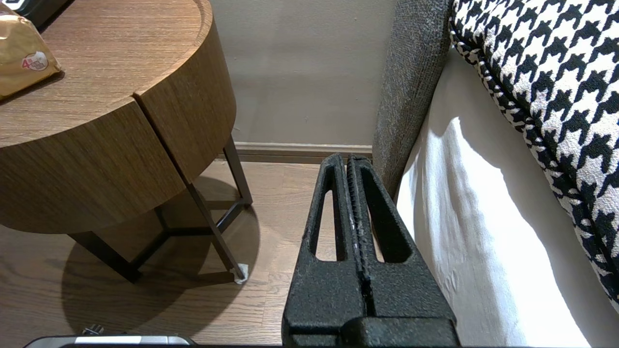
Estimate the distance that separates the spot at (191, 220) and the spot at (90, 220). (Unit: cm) 49.8 cm
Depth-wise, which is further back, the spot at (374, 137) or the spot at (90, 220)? The spot at (374, 137)
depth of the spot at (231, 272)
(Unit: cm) 73.1 cm
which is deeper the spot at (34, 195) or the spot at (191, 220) The spot at (191, 220)
